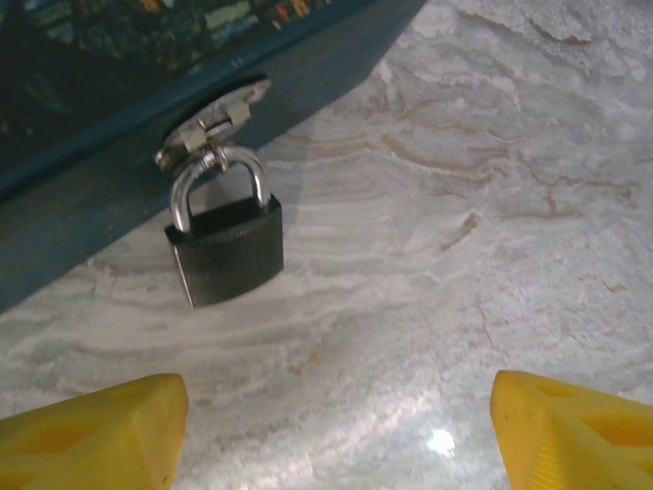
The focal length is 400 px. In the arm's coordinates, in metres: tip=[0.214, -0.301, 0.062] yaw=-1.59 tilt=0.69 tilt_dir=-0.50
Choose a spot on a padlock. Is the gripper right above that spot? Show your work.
Padlock: at (228, 247)
Spot straight below the gripper: (289, 368)
Offset right in the image: about -0.024 m
Offset up in the image: about 0.037 m
Image right, in the arm's axes = (cos(yaw), sin(yaw)) = (cos(-1.59), sin(-1.59)) = (-0.019, -1.000)
Image up, in the arm's axes = (-sin(yaw), cos(yaw)) = (1.000, -0.019)
Move = offset right * image right + offset up * image up = -0.024 * (-0.019, -1.000) + 0.037 * (1.000, -0.019) = (0.037, 0.023) m
New position = tip + move = (0.214, -0.301) + (0.037, 0.023) = (0.251, -0.278) m
Length of the move = sqrt(0.037^2 + 0.023^2) = 0.044 m
Lined up (within 0.02 m)? 0.044 >= 0.02, so no
